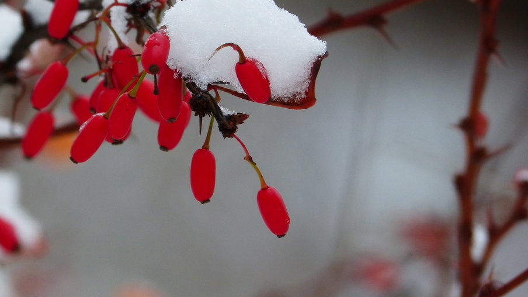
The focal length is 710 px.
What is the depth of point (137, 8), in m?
0.135
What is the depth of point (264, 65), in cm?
11.9
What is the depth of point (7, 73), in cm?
17.2
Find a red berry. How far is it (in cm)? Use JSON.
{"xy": [169, 94], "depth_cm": 11.5}
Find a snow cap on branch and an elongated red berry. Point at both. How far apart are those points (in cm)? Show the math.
Snow cap on branch: at (243, 31), depth ≈ 12.2 cm
Elongated red berry: at (202, 175), depth ≈ 12.5 cm
Difference in the image plane ≈ 2.6 cm
Depth difference = 12.5 - 12.2 = 0.3 cm
Total distance = √(difference in the image plane² + depth difference²) = √(2.6² + 0.3²) = 2.6 cm
